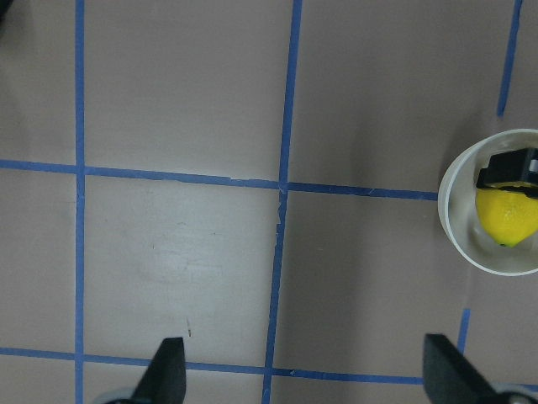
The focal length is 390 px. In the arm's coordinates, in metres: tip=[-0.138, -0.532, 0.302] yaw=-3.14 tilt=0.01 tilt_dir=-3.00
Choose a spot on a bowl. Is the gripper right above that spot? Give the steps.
Bowl: pixel (454, 241)
Where the gripper would land: (281, 223)
Gap right in the picture ≈ 0.172 m
Gap up in the picture ≈ -0.010 m
Picture right, in the arm's axes = (cos(yaw), sin(yaw)) = (cos(-3.14), sin(-3.14)) = (-1.000, -0.002)
Picture up, in the arm's axes = (-sin(yaw), cos(yaw)) = (0.002, -1.000)
Move = gap right × picture right + gap up × picture up = 0.172 × (-1.000, -0.002) + (-0.010) × (0.002, -1.000) = (-0.172, 0.010) m
New position = tip + move = (-0.138, -0.532) + (-0.172, 0.010) = (-0.310, -0.522) m
Distance to move = √((-0.172)² + 0.010²) = 0.172 m
Lined up (within 0.02 m)? 0.172 ≥ 0.02, so no
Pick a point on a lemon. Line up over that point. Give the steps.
Lemon: pixel (508, 215)
Where the gripper would land: (281, 223)
Gap right in the picture ≈ 0.231 m
Gap up in the picture ≈ 0.013 m
Picture right, in the arm's axes = (cos(yaw), sin(yaw)) = (cos(-3.14), sin(-3.14)) = (-1.000, -0.002)
Picture up, in the arm's axes = (-sin(yaw), cos(yaw)) = (0.002, -1.000)
Move = gap right × picture right + gap up × picture up = 0.231 × (-1.000, -0.002) + 0.013 × (0.002, -1.000) = (-0.231, -0.013) m
New position = tip + move = (-0.138, -0.532) + (-0.231, -0.013) = (-0.369, -0.545) m
Distance to move = √((-0.231)² + (-0.013)²) = 0.231 m
Already lined up (within 0.02 m)? 0.231 ≥ 0.02, so no
